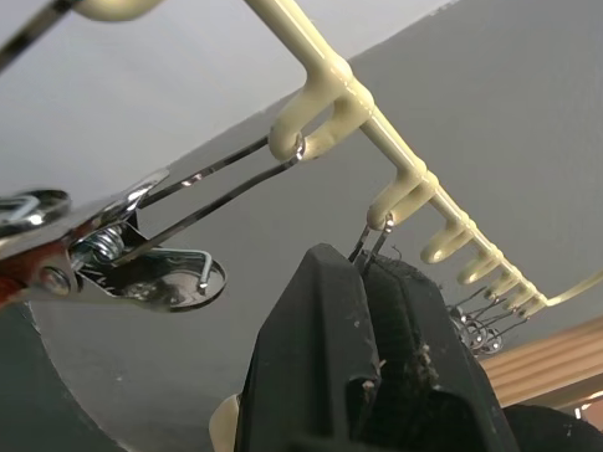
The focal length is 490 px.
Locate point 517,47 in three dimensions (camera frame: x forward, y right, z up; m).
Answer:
(0.636, 0.280, 0.231)

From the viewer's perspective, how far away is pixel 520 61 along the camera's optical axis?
2.069ft

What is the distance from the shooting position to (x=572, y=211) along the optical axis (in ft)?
1.862

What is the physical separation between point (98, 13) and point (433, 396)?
7.8 cm

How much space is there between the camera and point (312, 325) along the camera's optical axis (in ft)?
0.227

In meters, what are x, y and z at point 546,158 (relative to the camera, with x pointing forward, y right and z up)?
(0.600, 0.301, 0.083)

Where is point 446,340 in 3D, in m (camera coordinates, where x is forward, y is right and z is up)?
(0.070, 0.021, -0.017)

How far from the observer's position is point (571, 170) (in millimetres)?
584

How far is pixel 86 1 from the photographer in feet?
0.258

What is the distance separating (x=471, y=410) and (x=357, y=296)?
0.075ft

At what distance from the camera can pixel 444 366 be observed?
65 millimetres

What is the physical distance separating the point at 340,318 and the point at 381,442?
1.7 cm

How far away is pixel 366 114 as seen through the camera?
5.14 inches

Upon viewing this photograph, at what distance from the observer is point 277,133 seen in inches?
4.66

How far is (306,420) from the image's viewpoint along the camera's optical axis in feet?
0.198

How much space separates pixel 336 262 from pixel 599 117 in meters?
0.627
